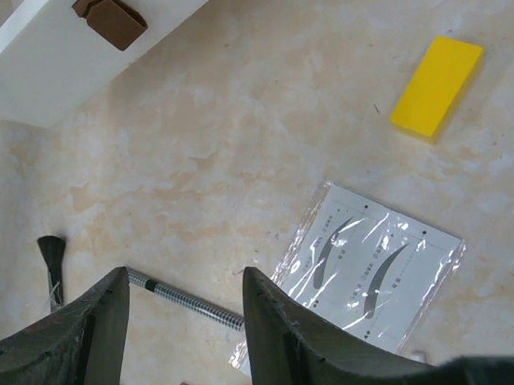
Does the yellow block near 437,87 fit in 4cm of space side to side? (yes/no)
yes
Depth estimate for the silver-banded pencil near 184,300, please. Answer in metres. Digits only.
0.326
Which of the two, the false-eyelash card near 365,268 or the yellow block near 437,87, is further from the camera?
false-eyelash card
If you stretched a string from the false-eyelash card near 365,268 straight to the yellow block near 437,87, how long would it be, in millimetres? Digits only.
112
